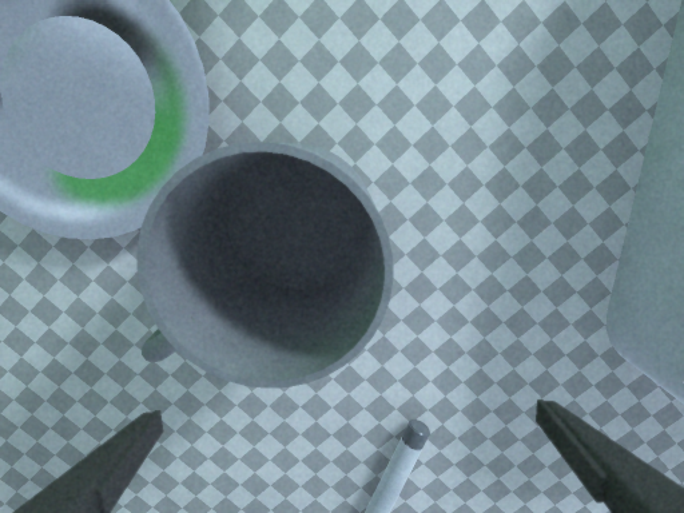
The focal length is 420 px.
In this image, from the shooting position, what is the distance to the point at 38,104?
232 mm

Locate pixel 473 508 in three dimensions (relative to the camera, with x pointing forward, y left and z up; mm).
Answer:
(302, -94, -180)

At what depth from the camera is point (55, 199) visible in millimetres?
238

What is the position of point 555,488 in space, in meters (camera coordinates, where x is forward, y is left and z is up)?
(0.297, -0.149, -0.163)

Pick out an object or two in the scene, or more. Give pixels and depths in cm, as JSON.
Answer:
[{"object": "plate", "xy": [95, 111], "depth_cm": 23.2}, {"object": "mug", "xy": [265, 265], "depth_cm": 25.4}, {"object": "marker", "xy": [398, 468], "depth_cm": 27.7}]

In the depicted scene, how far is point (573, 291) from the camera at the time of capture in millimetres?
261

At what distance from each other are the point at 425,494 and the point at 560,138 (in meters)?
0.251

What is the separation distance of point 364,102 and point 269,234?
92 millimetres

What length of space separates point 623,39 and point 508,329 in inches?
6.78

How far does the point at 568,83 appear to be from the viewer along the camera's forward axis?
0.756ft

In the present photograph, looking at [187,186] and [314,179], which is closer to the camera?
[187,186]

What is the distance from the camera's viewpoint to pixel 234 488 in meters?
0.300

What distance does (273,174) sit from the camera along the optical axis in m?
0.240

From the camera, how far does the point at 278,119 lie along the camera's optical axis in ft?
0.776

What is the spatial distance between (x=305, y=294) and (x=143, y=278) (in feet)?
0.368

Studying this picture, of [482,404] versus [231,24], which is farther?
[482,404]

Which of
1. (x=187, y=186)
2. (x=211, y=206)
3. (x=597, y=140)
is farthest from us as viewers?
(x=597, y=140)

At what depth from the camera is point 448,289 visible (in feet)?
0.856
